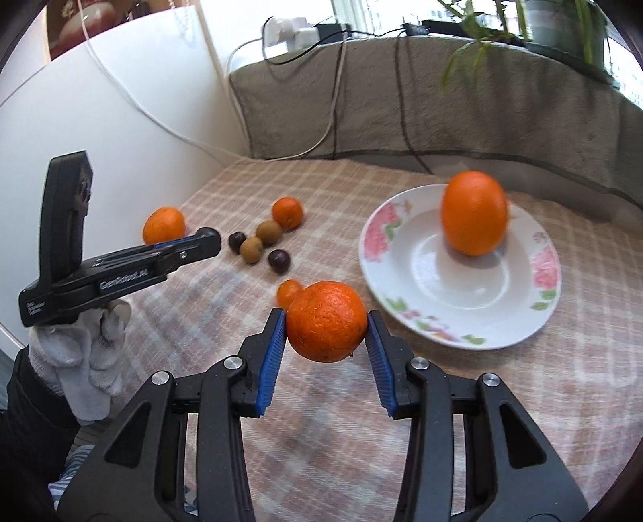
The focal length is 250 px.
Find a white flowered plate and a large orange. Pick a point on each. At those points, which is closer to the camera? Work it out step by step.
White flowered plate: at (490, 301), depth ≈ 16.3 cm
Large orange: at (326, 316), depth ≈ 10.2 cm
Compare the depths: 10.2 < 16.3
Answer: large orange
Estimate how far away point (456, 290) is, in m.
0.180
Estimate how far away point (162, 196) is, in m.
0.370
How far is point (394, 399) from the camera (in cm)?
6.5
